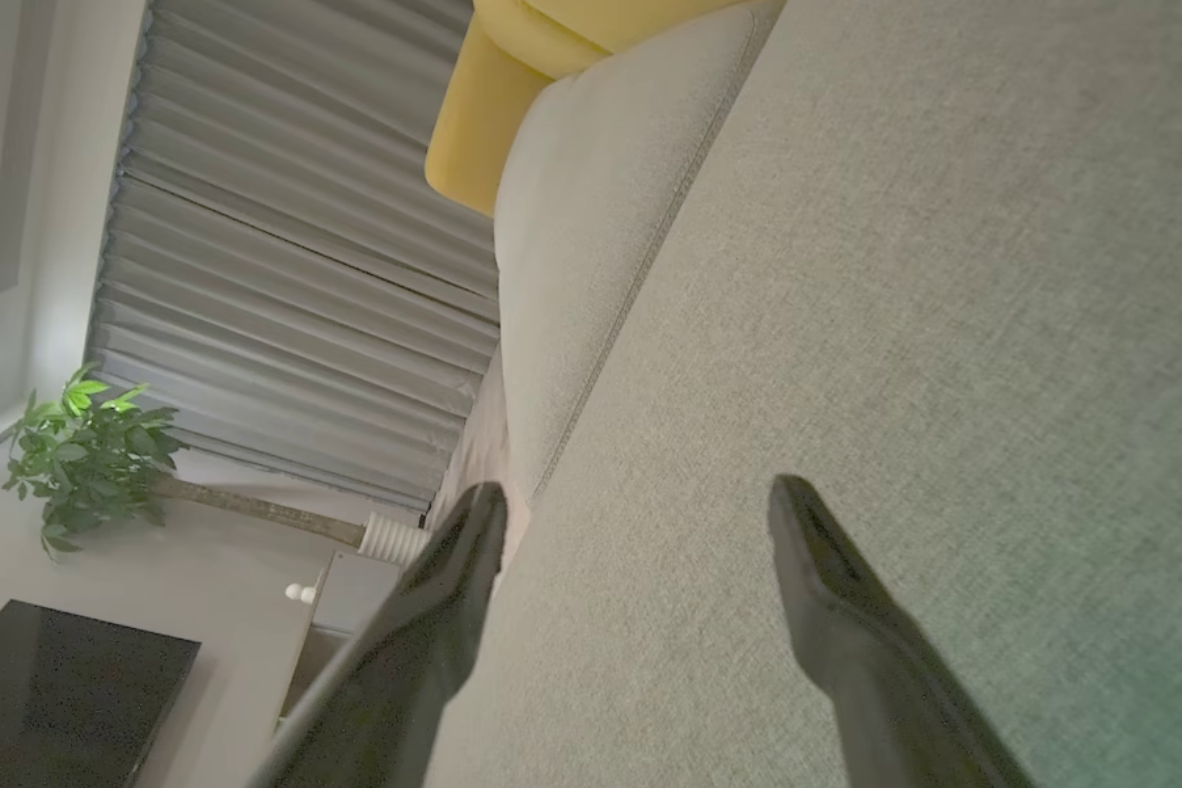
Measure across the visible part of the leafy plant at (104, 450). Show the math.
True span ≈ 75.3 cm
Endpoints: (6, 481), (169, 430)
Apparent span = √((169 − 6)² + (481 − 430)²) = 171 px
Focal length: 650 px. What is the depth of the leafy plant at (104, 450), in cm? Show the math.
Depth = focal length × true span ÷ apparent span = 650 × 75.3 ÷ 171 = 286.2 cm
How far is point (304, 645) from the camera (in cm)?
268.4
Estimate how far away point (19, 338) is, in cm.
326.0
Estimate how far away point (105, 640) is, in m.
2.52
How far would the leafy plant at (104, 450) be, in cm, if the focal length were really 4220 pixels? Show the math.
Depth = focal length × true span ÷ apparent span = 4220 × 75.3 ÷ 171 = 1858.3 cm
